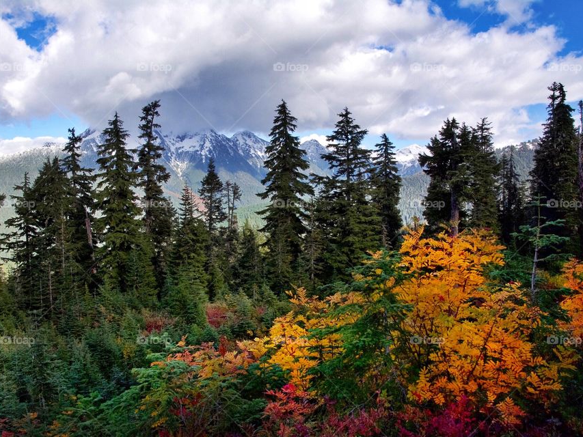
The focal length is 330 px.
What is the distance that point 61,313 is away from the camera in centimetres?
1845

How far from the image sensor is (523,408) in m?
5.16

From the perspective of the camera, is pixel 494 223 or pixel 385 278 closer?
pixel 385 278

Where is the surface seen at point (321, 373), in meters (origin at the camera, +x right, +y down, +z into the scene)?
(0.51, 2.68, 5.79)

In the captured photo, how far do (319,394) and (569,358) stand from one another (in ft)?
14.0

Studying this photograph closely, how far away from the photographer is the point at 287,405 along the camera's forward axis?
478cm

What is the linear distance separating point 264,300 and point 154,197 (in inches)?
477

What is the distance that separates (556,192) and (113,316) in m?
35.2

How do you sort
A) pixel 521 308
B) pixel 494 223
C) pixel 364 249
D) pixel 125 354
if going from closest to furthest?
pixel 521 308 < pixel 125 354 < pixel 364 249 < pixel 494 223

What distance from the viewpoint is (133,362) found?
34.5 feet

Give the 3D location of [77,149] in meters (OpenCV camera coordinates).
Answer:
(-17.30, -5.60, 26.18)

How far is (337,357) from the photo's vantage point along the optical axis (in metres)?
5.36

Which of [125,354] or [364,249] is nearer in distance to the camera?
[125,354]

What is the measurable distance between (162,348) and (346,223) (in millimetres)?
14847

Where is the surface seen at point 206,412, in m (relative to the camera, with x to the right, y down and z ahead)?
(-1.30, 2.95, 5.03)

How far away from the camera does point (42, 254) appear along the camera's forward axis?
2189 centimetres

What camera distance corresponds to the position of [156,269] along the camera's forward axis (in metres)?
25.3

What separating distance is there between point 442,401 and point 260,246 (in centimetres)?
1903

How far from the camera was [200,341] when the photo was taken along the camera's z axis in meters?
12.6

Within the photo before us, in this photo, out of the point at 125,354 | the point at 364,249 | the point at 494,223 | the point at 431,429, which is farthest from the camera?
the point at 494,223

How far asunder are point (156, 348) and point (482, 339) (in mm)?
9703

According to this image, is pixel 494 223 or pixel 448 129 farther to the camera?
pixel 494 223

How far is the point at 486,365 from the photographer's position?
4971 mm
